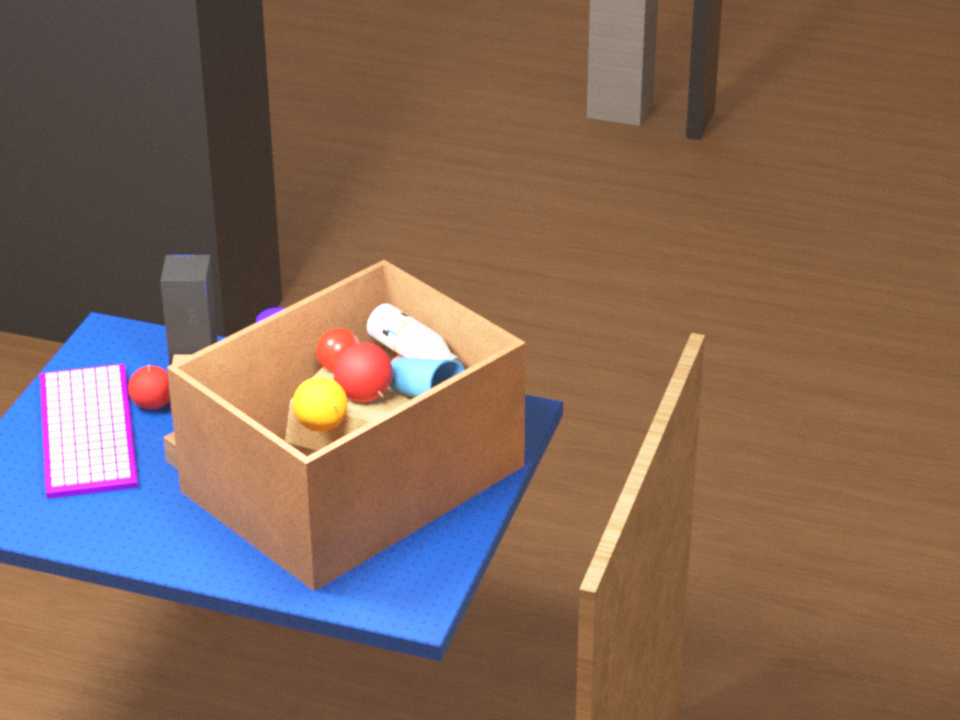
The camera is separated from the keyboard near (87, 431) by 3.20 metres.
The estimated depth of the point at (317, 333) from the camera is 3.16 metres.
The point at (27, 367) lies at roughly 4.45 metres from the camera.
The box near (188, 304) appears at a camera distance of 3.22 metres.
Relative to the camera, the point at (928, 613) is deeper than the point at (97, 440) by 0.64 metres.
